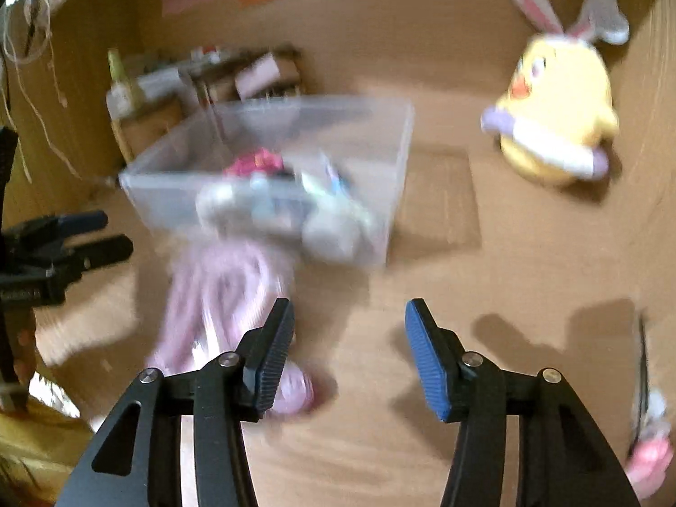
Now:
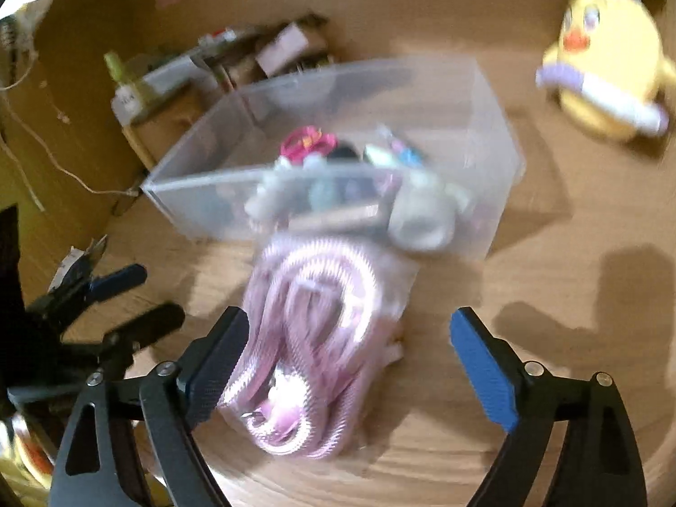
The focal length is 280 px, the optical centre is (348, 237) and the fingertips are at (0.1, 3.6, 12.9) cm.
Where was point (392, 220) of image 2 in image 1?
[305, 235]
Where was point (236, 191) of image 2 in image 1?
[194, 195]
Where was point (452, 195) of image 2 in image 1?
[359, 219]
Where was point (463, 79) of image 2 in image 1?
[401, 120]
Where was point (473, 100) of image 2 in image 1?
[401, 139]
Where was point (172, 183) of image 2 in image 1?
[144, 181]
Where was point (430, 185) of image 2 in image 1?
[339, 209]
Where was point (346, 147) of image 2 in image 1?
[290, 171]
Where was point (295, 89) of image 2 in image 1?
[262, 114]
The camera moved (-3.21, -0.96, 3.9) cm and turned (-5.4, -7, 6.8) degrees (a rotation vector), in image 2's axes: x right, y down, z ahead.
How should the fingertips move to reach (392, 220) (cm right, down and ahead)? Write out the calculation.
Match in image 1: (305, 235)
Lens distortion: small
Without the rotation = (305, 235) rotated by (5.4, 7, -6.8) degrees = (338, 212)
Parallax in x = 338 − 392 = -54 px
Pixels from centre = 338 − 348 = -10 px
Depth = (focal length × move right − pixels from centre × move ahead) / parallax = (280 × (-3.21) − (-10) × 3.9) / (-54) = (-898.8 − (-39)) / (-54) = -859.8 / (-54) = 15.9 cm
Right of the camera = (x − centre x) × depth / focal length = (392 − 348) × 15.9 / 280 = 2.5 cm
Down from the camera = (y − centre y) × depth / focal length = (220 − 237) × 15.9 / 280 = -1.0 cm
From the fingertips = (right, down, depth) − fingertips = (2.5, -1.0, 15.9) − (0.1, 3.6, 12.9) = (2.4, -4.6, 3.0) cm
If I closed now, would that point be between the fingertips? no
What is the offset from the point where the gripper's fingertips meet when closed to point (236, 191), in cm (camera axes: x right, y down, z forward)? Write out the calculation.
Match in image 1: (194, 195)
Lens distortion: too large to triangulate
Depth by eye ≈ 16.3 cm
Right of the camera ≈ -7.0 cm
Down from the camera ≈ -2.9 cm
From the fingertips = (right, down, depth) − fingertips = (-7.0, -2.9, 16.3) − (0.1, 3.6, 12.9) = (-7.1, -6.5, 3.4) cm
If I closed now, would that point be between the fingertips? no
